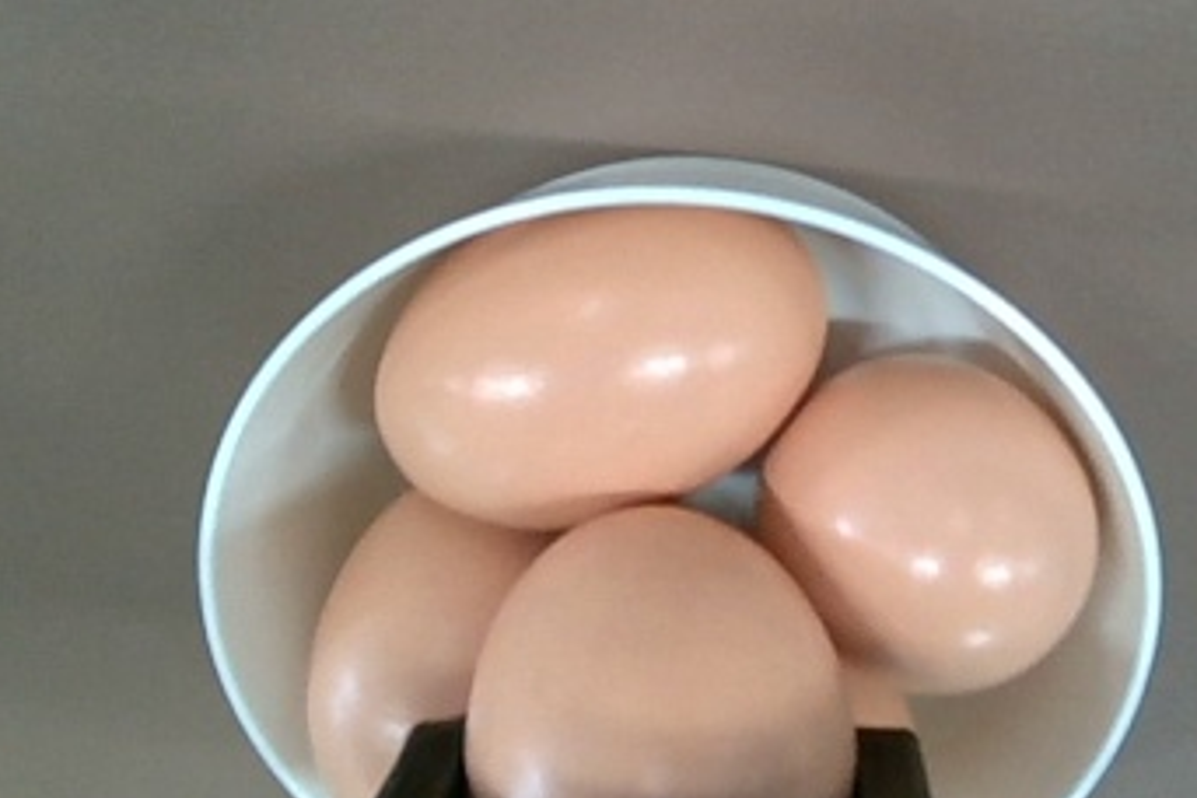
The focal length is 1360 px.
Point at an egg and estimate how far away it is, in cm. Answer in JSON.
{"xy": [586, 365], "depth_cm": 16.0}
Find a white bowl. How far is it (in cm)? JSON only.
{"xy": [1020, 750], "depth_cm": 18.4}
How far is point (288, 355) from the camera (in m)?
0.16
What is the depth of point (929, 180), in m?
0.19
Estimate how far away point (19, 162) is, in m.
0.19
